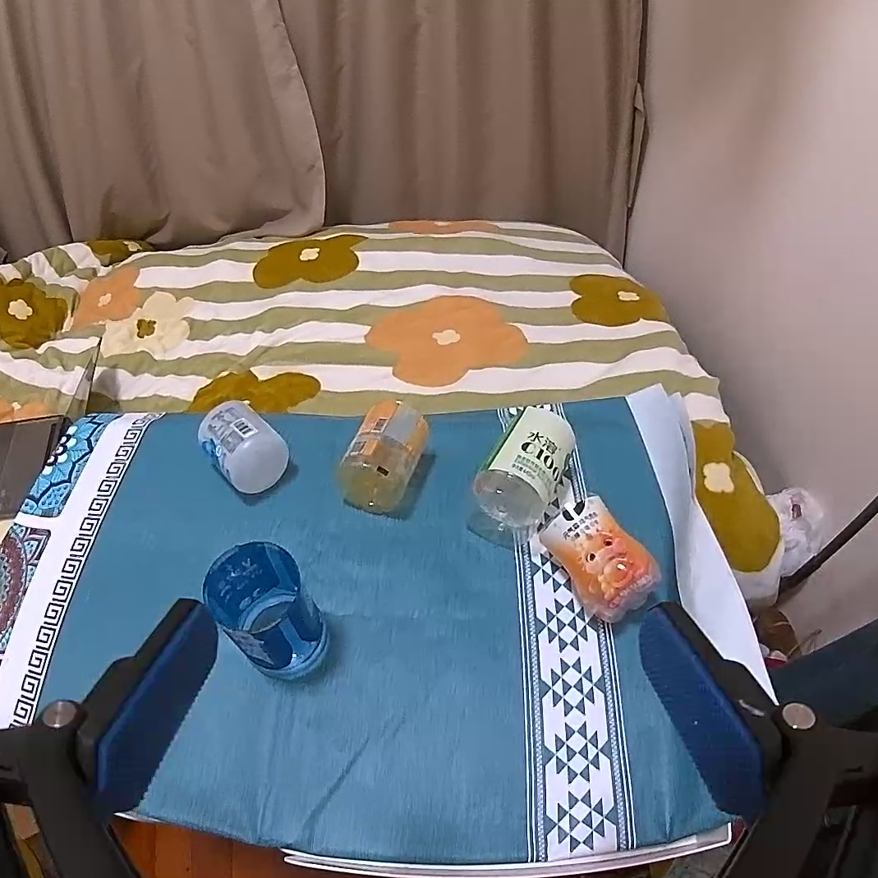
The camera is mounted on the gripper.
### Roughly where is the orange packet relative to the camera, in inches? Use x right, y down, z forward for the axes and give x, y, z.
(5.0, 2.8, 12.7)

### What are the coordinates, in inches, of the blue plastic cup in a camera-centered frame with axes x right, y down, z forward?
(-4.6, 3.5, 12.8)

